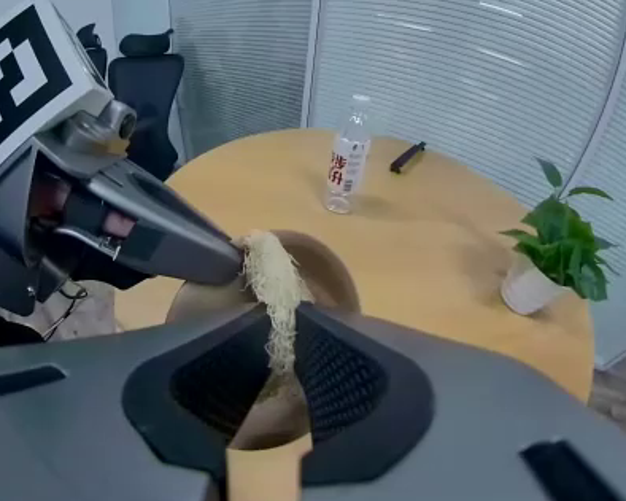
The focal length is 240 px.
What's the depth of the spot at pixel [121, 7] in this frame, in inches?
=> Approximately 34.7 in.
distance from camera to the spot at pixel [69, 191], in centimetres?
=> Approximately 7.7 cm.
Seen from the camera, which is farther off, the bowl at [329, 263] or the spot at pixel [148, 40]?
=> The spot at pixel [148, 40].
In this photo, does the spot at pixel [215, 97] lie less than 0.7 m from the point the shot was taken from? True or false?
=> False.
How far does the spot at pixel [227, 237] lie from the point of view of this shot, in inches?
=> Approximately 6.2 in.
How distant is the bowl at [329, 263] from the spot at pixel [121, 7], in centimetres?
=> Approximately 244.7 cm.
